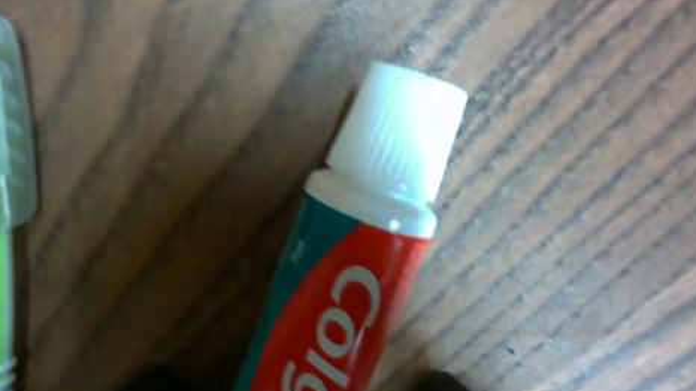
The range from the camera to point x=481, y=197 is 3.7 inches.
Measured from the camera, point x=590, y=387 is 4.0 inches away.
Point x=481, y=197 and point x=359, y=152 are 1.3 inches apart.
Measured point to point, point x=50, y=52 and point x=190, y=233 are 1.6 inches apart.
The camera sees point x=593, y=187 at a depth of 3.8 inches.
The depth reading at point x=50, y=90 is 3.2 inches.
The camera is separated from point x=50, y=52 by 3.2 inches.
